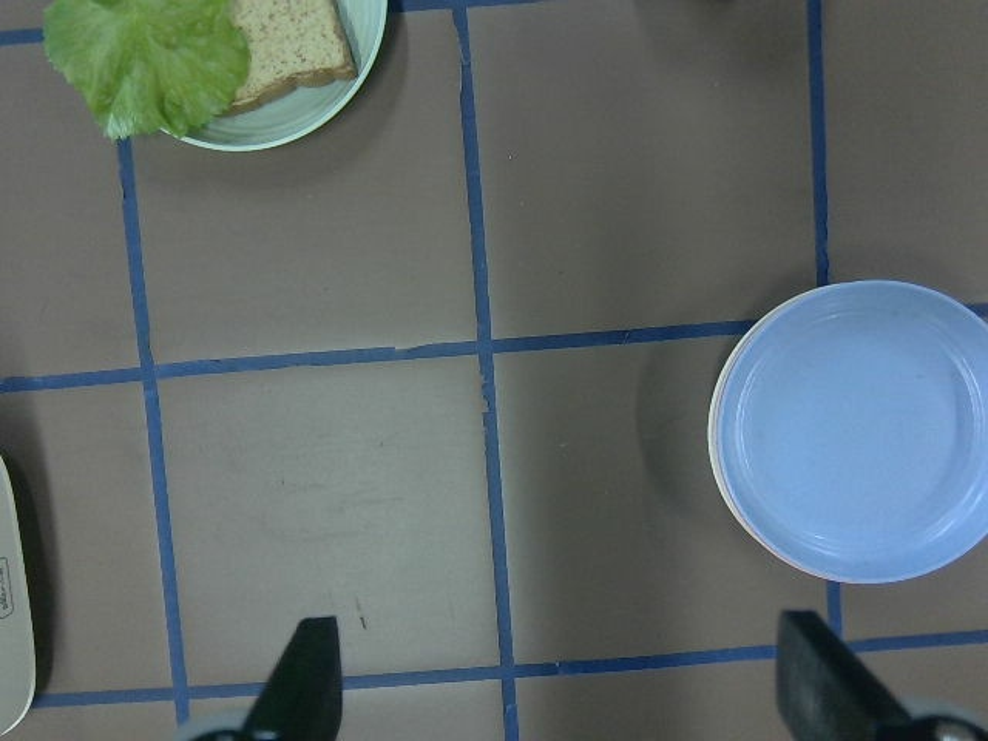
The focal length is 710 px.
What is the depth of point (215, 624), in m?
0.526
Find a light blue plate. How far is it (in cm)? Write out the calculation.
Pixel: (849, 436)
Opposite edges: (848, 283), (848, 581)
Size in the image = 581 - 283 = 298 px
True size ≈ 20.6 cm
Depth = focal length * true size / size in the image = 710 * 20.6 / 298 = 49.1 cm
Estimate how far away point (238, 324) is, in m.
0.511
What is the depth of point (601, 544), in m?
0.521
